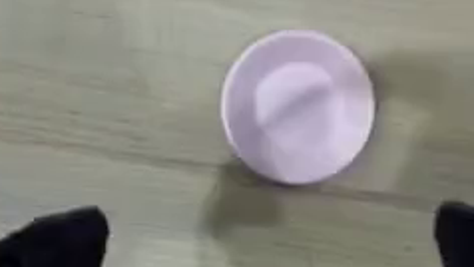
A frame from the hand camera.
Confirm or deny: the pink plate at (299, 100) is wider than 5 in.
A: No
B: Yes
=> A
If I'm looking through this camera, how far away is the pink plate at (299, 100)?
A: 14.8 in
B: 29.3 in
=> A
